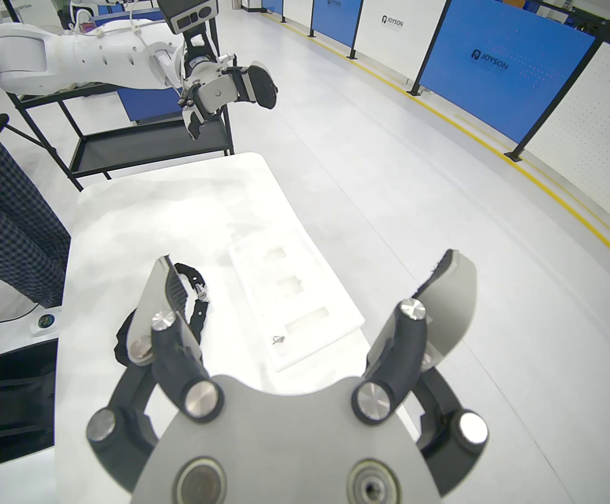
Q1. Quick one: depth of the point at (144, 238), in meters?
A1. 0.584 meters

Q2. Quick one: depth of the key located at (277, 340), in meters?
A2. 0.432 meters

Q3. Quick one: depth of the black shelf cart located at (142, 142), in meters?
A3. 1.247 meters

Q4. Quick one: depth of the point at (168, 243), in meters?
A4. 0.582 meters

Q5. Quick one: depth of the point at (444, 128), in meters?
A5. 2.303 meters

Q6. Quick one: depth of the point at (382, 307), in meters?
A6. 1.172 meters

